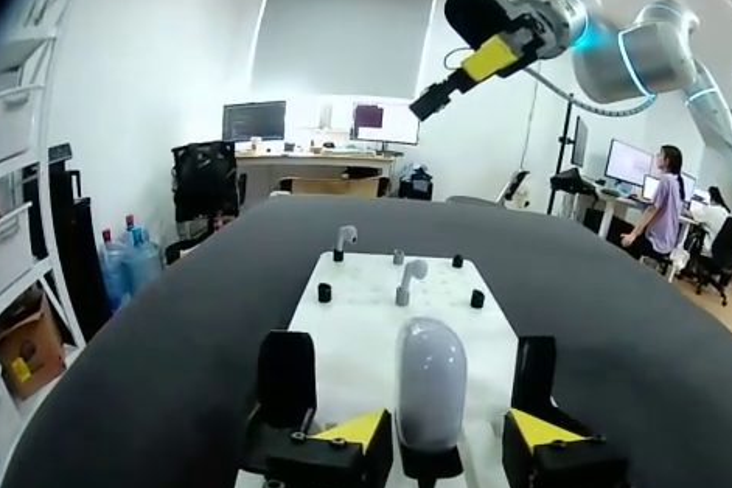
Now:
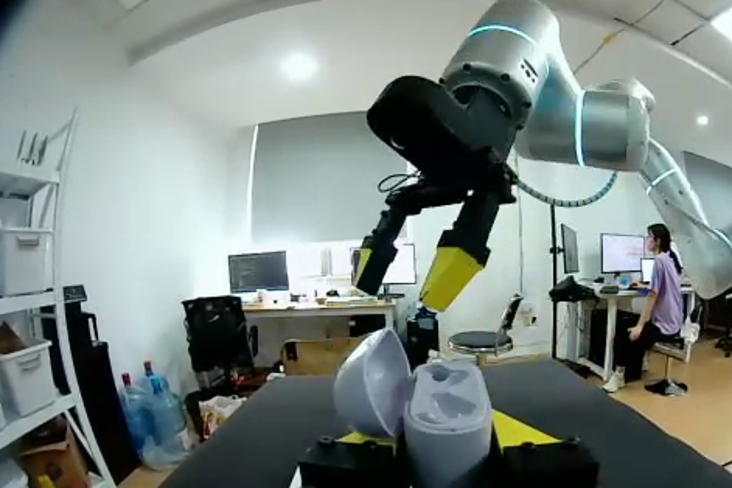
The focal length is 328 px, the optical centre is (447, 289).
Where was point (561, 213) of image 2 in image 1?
[580, 111]
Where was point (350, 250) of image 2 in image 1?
[353, 105]
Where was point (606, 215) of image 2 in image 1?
[622, 127]
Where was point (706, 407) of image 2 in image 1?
hidden
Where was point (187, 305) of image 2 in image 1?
[177, 152]
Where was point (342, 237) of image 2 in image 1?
[347, 91]
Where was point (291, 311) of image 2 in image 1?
[284, 159]
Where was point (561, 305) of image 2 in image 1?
[559, 194]
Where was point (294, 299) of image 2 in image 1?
[288, 148]
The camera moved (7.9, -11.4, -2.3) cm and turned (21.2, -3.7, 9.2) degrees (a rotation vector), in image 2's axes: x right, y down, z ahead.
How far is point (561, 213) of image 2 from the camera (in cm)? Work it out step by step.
Match in image 1: (580, 111)
Lens distortion: too large to triangulate
Depth by eye ≈ 295.1 cm
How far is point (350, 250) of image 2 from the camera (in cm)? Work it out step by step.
Match in image 1: (353, 105)
Lens distortion: too large to triangulate
Depth by eye ≈ 281.6 cm
